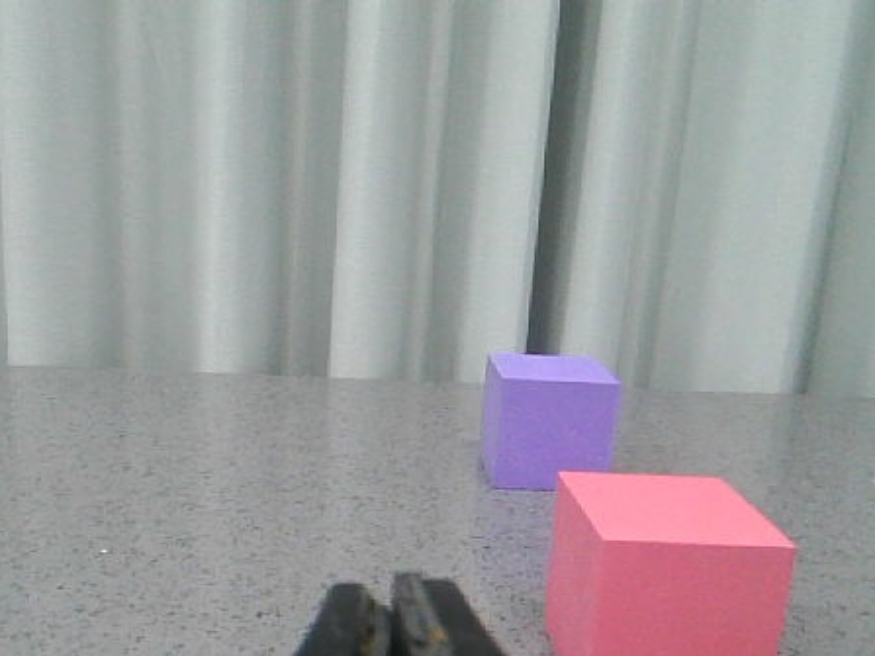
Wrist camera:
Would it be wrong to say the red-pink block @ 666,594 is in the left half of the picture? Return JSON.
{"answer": "yes"}
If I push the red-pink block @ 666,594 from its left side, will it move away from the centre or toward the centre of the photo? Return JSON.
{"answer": "away from the centre"}
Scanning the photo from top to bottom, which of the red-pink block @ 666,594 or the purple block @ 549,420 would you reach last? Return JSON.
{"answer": "the red-pink block"}
